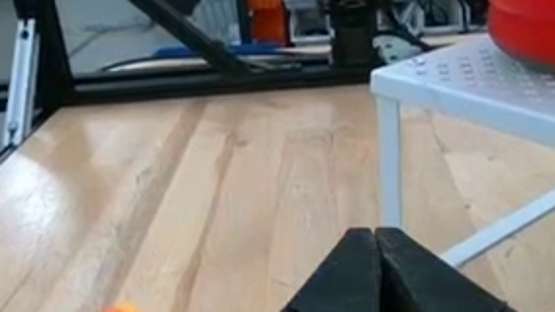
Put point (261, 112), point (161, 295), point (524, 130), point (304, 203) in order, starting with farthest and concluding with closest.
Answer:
point (261, 112) → point (304, 203) → point (161, 295) → point (524, 130)

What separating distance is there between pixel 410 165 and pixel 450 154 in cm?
4.0

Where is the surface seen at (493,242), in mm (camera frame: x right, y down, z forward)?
(140, 56, 407)

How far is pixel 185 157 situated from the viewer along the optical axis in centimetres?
60.5

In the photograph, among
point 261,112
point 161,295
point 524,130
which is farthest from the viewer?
point 261,112

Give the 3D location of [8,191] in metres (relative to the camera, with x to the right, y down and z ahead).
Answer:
(-0.239, 0.031, 0.579)

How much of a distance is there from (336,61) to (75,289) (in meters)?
0.435

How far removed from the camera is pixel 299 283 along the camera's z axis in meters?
0.397

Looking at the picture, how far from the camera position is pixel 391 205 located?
1.136 feet

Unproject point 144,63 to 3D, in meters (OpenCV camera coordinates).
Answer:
(-0.179, -0.125, 0.872)

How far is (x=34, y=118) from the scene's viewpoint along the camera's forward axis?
0.760m

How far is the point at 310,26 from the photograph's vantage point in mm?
2538

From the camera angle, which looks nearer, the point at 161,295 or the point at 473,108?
the point at 473,108

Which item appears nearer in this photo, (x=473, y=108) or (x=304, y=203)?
(x=473, y=108)

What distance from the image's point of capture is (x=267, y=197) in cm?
51.0

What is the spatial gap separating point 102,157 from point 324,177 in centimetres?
23.1

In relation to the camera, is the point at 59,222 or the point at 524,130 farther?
the point at 59,222

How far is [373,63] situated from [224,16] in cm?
245.7

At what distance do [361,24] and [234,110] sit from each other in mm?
178

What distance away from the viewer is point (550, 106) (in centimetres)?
25.4

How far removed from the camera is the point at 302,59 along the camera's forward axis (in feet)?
2.632

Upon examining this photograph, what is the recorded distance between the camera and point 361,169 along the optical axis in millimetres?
535

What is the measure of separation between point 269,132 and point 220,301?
0.275 m
